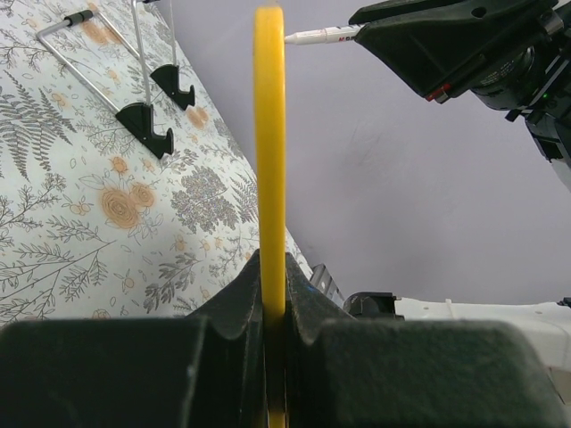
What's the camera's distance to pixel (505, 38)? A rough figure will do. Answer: 25 cm
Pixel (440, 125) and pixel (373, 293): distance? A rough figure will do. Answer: 35 cm
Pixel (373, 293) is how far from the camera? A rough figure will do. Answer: 46 cm
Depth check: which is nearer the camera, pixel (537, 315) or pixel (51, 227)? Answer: pixel (51, 227)
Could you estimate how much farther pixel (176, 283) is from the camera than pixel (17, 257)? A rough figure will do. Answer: 12 cm
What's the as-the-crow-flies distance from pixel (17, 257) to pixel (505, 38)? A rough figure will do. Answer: 37 cm
